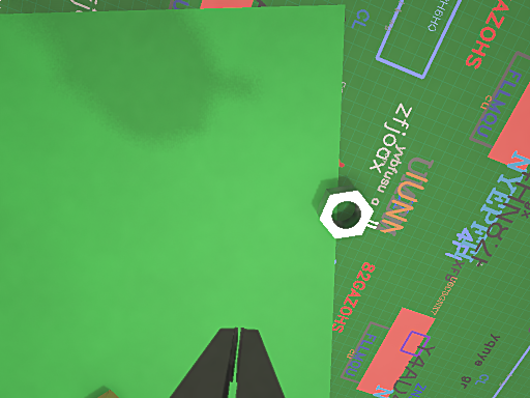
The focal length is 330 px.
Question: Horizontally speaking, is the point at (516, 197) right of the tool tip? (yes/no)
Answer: Yes

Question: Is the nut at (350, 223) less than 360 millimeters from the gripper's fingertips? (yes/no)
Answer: Yes

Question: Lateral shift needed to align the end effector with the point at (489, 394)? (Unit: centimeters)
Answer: Right by 20.4 centimeters

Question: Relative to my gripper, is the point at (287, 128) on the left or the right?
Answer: Right

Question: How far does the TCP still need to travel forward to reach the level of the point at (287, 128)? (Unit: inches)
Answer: 5.7 inches

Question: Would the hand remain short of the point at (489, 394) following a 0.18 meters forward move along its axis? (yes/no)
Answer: No

